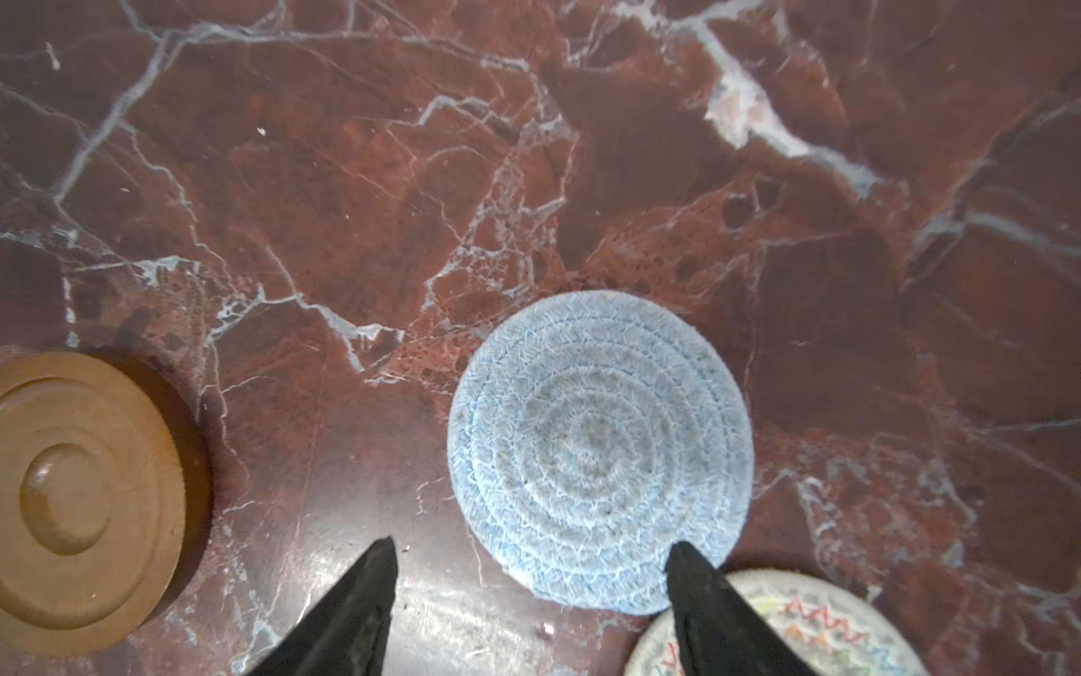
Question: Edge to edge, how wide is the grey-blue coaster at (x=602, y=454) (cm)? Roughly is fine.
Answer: Around 11cm

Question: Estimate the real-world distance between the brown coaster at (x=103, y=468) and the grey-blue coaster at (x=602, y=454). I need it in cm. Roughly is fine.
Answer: Around 19cm

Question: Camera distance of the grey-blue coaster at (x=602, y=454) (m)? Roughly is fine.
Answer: Around 0.13m

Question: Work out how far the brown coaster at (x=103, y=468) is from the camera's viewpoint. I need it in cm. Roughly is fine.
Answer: Around 15cm

